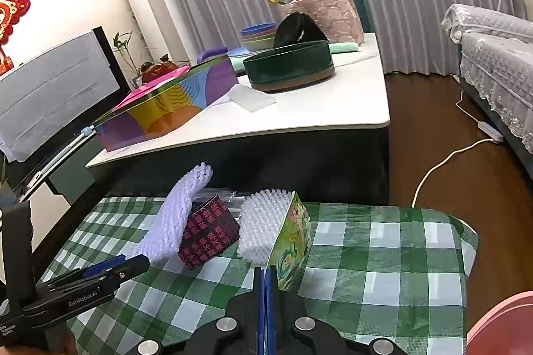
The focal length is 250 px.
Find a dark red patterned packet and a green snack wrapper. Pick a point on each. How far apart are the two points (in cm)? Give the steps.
Dark red patterned packet: pixel (208, 236), depth ≈ 26.7 cm
Green snack wrapper: pixel (290, 244), depth ≈ 15.3 cm
Difference across the image ≈ 7.6 cm
Depth difference = 26.7 - 15.3 = 11.4 cm
Total distance = √(difference across the image² + depth difference²) = √(7.6² + 11.4²) = 13.7 cm
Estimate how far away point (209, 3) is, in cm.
155.9
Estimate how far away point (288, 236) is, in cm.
15.1
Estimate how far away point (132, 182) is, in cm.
42.0
